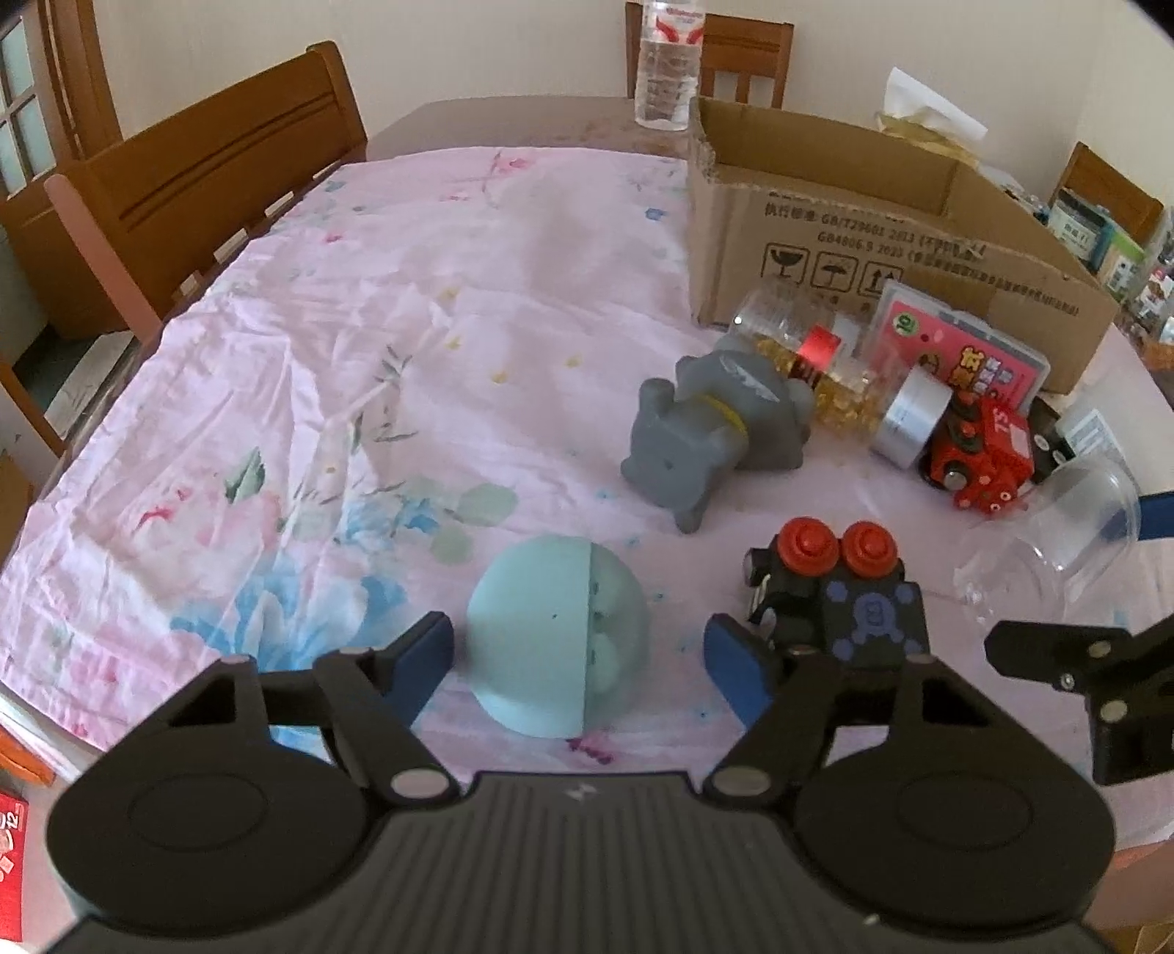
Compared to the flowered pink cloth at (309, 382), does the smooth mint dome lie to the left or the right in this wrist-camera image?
right
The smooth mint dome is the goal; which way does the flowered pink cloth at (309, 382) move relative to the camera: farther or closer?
closer
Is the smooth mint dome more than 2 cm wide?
yes
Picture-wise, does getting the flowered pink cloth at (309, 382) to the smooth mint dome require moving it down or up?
down
